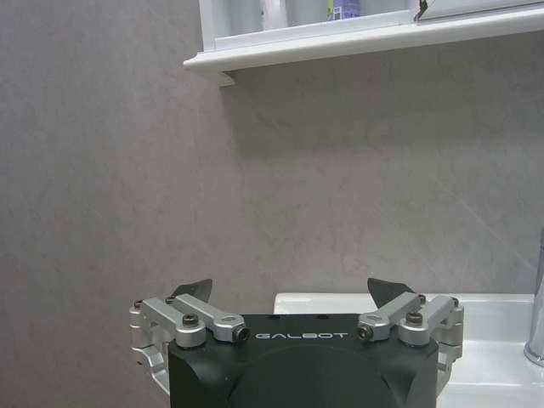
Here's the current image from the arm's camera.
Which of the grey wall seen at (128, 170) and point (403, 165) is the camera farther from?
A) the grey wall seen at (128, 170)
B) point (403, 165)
A)
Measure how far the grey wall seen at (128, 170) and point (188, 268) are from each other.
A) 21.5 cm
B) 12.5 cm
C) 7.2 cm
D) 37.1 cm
A)
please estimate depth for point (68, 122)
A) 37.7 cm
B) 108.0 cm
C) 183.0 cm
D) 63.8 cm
D)
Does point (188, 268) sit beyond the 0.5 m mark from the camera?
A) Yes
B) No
A)
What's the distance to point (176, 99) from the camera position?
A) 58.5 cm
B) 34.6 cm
A)
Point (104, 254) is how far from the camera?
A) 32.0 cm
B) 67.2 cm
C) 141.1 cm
B)
